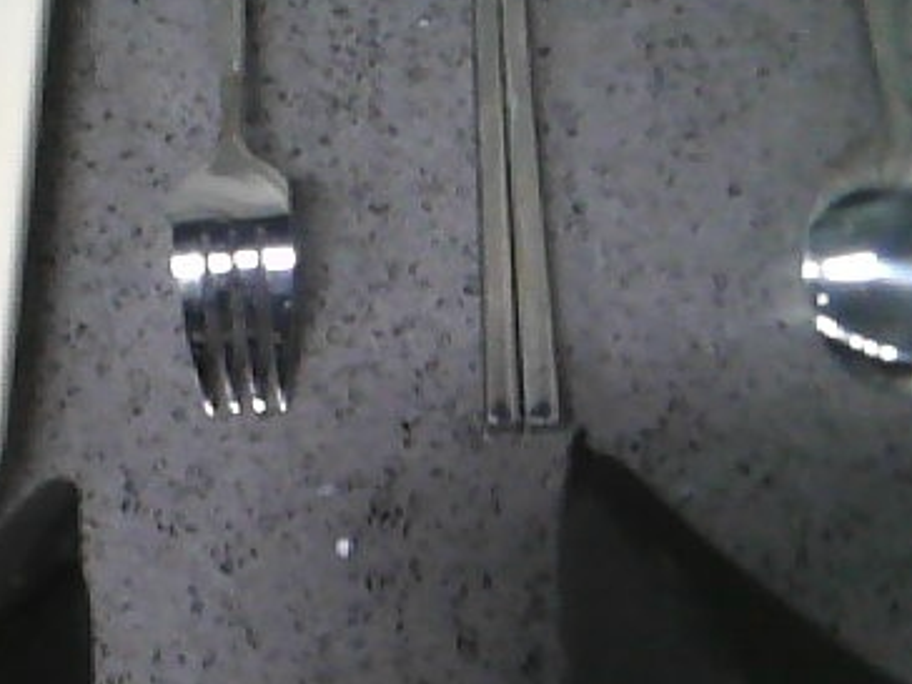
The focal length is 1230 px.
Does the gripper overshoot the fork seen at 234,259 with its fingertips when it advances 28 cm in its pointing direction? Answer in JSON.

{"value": true}

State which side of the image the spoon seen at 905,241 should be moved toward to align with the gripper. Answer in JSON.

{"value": "left"}

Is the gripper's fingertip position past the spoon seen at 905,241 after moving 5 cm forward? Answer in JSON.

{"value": false}

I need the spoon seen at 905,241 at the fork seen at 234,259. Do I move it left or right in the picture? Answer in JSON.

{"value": "left"}

